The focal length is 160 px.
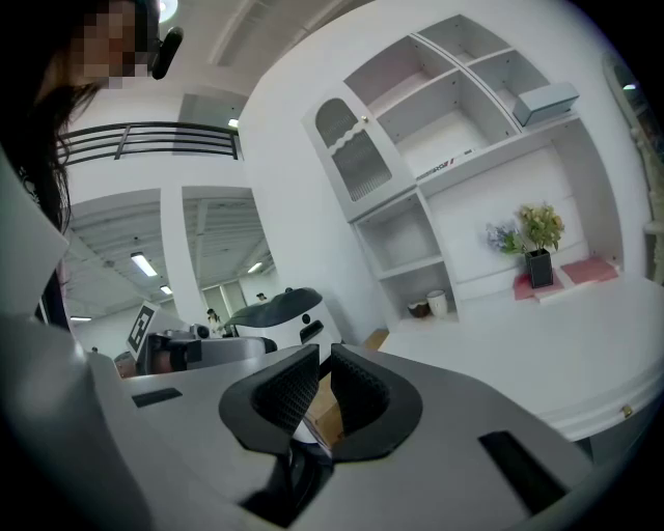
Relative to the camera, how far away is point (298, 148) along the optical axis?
41.91 inches

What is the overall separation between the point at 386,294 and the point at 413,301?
146 millimetres

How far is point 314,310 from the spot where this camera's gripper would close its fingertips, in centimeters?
79.4

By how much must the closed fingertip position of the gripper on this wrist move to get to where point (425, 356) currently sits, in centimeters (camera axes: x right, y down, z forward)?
(30.6, 23.5, 30.7)

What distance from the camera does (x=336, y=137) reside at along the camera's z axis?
1.901 feet

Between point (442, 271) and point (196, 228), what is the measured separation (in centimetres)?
293.8

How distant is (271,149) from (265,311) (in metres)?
1.484

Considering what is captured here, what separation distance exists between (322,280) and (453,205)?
967mm

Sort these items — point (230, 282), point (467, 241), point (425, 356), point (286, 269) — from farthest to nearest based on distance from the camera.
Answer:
point (230, 282), point (286, 269), point (467, 241), point (425, 356)

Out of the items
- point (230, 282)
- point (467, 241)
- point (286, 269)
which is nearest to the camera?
point (467, 241)

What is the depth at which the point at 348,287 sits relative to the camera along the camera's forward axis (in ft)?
3.480

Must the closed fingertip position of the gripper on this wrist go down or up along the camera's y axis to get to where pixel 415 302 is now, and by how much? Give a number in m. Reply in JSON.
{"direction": "down", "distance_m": 0.112}

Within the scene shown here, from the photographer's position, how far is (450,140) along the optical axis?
0.494m

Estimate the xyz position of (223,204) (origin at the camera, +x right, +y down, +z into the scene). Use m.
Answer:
(-1.553, -0.875, 1.932)

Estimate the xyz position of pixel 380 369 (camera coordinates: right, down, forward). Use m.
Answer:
(0.025, 0.053, 0.069)

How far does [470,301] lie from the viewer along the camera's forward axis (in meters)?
0.554

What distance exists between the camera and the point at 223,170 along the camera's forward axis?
4.771 ft

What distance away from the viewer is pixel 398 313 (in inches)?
27.38

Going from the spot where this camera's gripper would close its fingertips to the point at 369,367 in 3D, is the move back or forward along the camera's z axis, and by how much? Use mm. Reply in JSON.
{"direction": "back", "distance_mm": 35}

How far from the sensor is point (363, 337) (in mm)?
1054

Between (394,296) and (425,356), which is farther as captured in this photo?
(394,296)

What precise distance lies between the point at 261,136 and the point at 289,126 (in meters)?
0.528

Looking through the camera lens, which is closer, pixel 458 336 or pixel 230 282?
pixel 458 336

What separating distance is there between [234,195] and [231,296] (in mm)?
5319

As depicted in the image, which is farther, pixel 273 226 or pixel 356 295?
pixel 273 226

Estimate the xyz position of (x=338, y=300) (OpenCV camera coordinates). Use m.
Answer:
(0.055, 0.258, 1.141)

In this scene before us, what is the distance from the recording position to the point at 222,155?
5.386 feet
